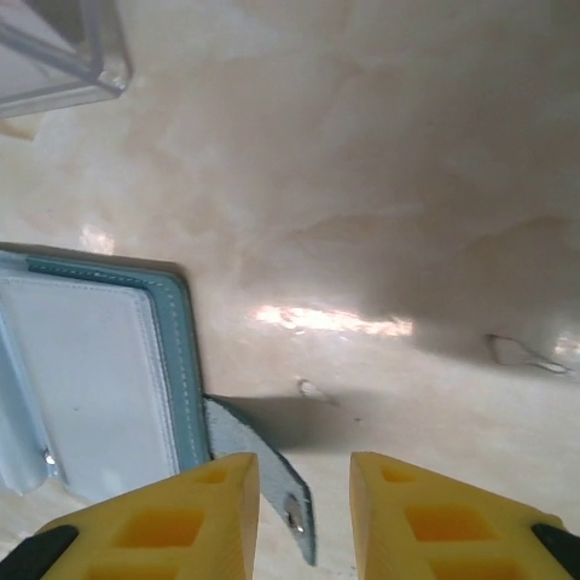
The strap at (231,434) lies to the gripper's left.
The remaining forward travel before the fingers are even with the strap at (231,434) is 4 cm.
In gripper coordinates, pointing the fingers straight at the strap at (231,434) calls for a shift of 2 cm to the left and 3 cm down.
